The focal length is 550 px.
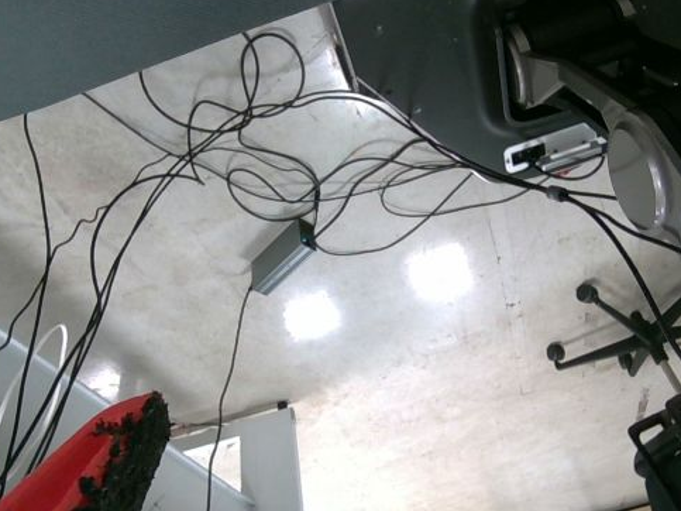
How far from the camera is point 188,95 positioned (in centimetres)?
114.5

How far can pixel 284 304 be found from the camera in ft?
5.431

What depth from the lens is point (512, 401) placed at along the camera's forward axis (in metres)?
2.362

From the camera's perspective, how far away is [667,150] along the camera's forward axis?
1.402ft

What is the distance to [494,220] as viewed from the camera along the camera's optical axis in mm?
1524

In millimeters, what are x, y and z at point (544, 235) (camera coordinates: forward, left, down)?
(1591, -604, -61)

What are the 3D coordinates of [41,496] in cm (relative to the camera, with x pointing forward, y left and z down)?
(6.9, 3.7, 3.0)

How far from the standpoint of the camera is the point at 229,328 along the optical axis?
1.695m

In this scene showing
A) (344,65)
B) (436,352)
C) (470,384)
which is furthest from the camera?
(470,384)

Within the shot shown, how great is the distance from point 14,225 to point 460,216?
1.100 m

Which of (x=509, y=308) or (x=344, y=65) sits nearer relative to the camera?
(x=344, y=65)

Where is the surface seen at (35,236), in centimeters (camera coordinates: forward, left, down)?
(136.1, 72.7, -4.4)

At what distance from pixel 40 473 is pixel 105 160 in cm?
126.5

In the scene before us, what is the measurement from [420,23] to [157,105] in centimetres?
59.8

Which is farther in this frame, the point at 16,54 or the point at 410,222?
the point at 410,222

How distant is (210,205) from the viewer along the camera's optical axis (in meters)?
1.359

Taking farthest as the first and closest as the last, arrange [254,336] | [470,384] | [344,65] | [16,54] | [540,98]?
[470,384], [254,336], [344,65], [540,98], [16,54]

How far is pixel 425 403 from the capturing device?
7.334 ft

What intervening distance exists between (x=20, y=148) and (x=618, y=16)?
1.137 m

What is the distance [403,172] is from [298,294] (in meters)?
0.503

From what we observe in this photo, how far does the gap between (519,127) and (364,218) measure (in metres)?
0.603

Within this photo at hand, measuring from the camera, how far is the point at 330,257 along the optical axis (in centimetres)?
153.9

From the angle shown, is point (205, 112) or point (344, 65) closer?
point (344, 65)
